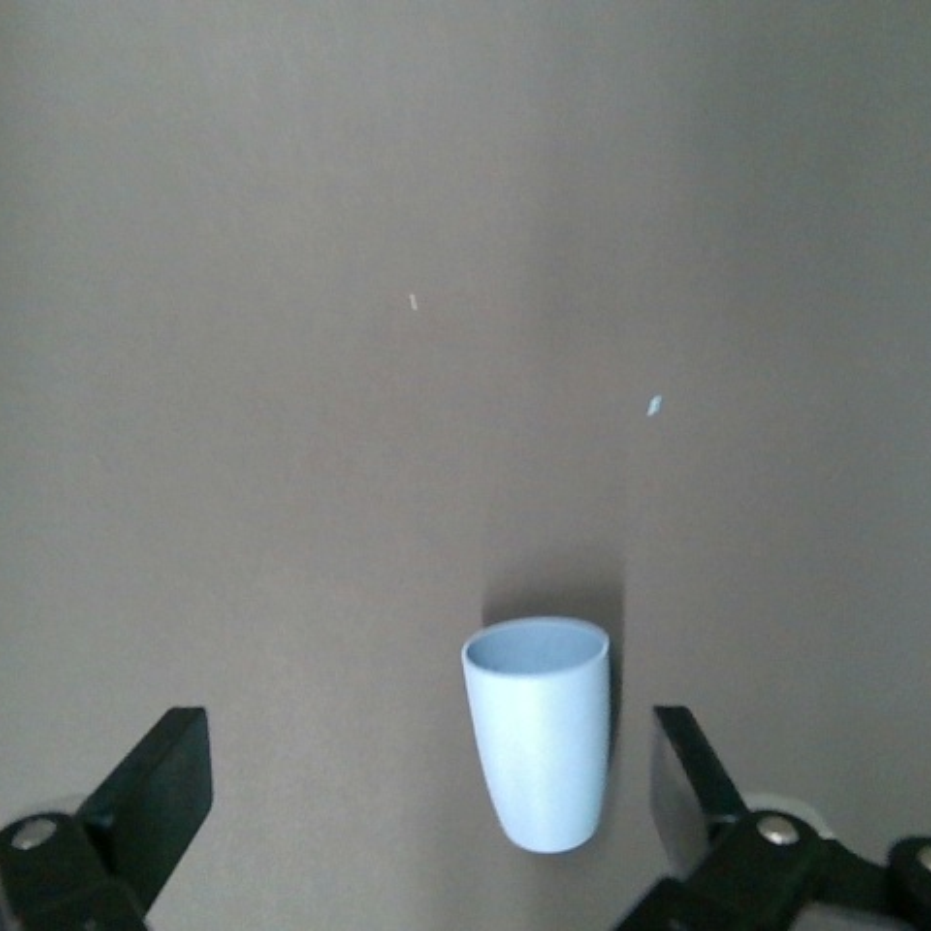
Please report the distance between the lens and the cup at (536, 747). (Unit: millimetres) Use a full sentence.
The cup at (536, 747) lies at roughly 390 millimetres from the camera.

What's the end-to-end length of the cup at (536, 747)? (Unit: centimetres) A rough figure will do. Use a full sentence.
A ruler laid along the cup at (536, 747) would read about 13 centimetres.

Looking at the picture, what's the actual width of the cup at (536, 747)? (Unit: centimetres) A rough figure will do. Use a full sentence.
A grasp on the cup at (536, 747) requires a jaw opening of about 7 centimetres.

